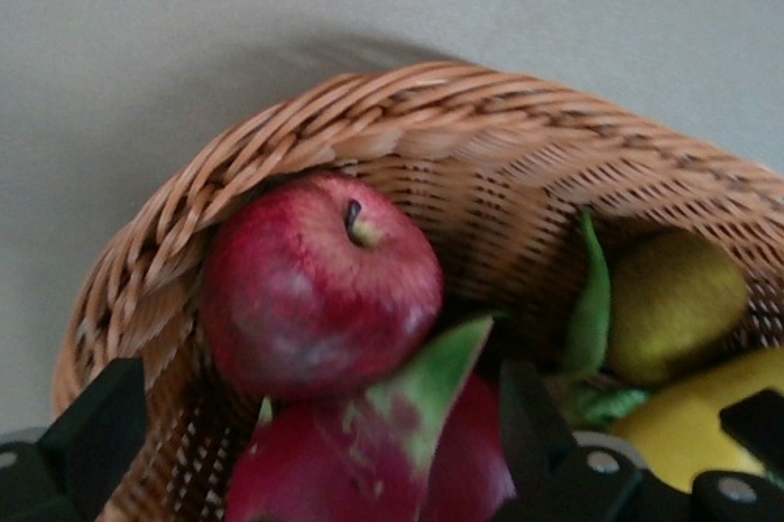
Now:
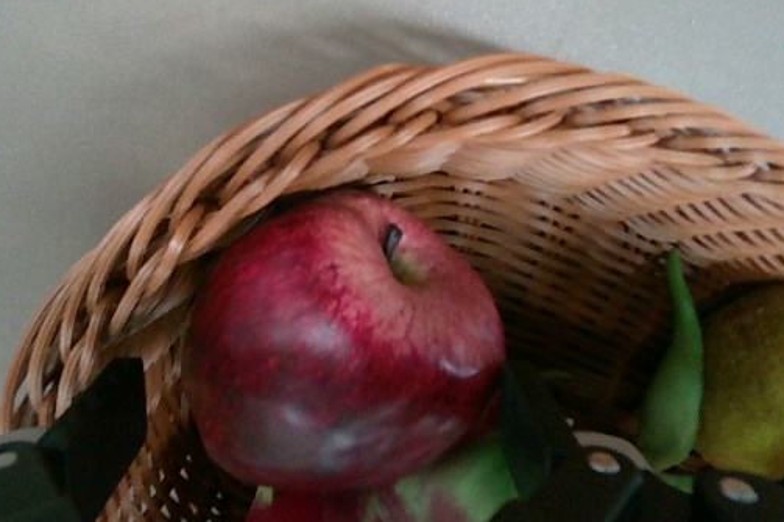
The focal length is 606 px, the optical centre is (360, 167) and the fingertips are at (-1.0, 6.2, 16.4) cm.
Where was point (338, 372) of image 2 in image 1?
[302, 311]
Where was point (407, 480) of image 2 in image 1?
[374, 388]
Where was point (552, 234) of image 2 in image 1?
[488, 201]
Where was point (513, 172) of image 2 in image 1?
[450, 151]
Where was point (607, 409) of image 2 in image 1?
[541, 343]
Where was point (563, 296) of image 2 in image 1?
[501, 252]
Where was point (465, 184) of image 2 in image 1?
[415, 163]
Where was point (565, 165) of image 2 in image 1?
[487, 144]
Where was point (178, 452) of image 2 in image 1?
[192, 395]
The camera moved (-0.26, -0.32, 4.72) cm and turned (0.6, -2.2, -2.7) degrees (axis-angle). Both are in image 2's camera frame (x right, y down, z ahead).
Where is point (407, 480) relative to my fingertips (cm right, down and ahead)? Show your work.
In image 1: (374, 388)
Lens distortion: small
Without the rotation = (374, 388) rotated by (-0.6, 2.2, 2.7) degrees = (387, 396)
Shift in y = 396 - 480 = -84 px
Pixels from centre = 396 - 167 = 229 px
Depth = (focal length · move down - pixels from centre · move ahead) / shift = (606 · (-0.32) - 229 · 4.72) / (-84) = (-193.92 - 1080.88) / (-84) = -1274.8 / (-84) = 15.2 cm
Right of the camera = (x - centre x) · depth / focal length = (407 - 360) · 15.2 / 606 = 1.2 cm
Down from the camera = (y - centre y) · depth / focal length = (480 - 167) · 15.2 / 606 = 7.9 cm
Offset = (right, down, depth) - fingertips = (1.2, 7.9, 15.2) - (-1.0, 6.2, 16.4) = (2.2, 1.7, -1.2) cm
Between the fingers? maybe
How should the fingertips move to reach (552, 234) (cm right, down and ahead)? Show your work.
In image 1: (488, 201)
Lens distortion: small
Without the rotation = (488, 201) rotated by (-0.6, 2.2, 2.7) degrees = (511, 214)
Shift in x = 511 - 552 = -41 px
Pixels from centre = 511 - 360 = 151 px
Depth = (focal length · move right - pixels from centre · move ahead) / shift = (606 · (-0.26) - 151 · 4.72) / (-41) = (-157.56 - 712.72) / (-41) = -870.28 / (-41) = 21.2 cm
Right of the camera = (x - centre x) · depth / focal length = (552 - 360) · 21.2 / 606 = 6.7 cm
Down from the camera = (y - centre y) · depth / focal length = (234 - 167) · 21.2 / 606 = 2.3 cm
Offset = (right, down, depth) - fingertips = (6.7, 2.3, 21.2) - (-1.0, 6.2, 16.4) = (7.7, -3.9, 4.8) cm
Between the fingers? no
